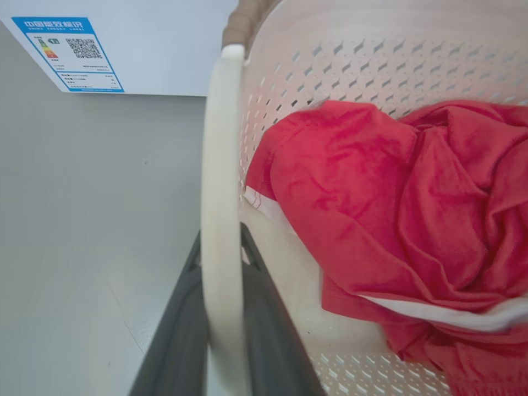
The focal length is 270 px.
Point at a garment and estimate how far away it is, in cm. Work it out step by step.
Position in the image: (426, 201)
Opposite edges: (413, 112), (413, 360)
Size in pixels = 360 - 112 = 248 px
Actual size: about 17.6 cm
Distance from the camera = focal length * actual size / size in pixels = 270 * 17.6 / 248 = 19.2 cm
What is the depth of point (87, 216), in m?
0.24
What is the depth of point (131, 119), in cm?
25.3
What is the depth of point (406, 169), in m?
0.19
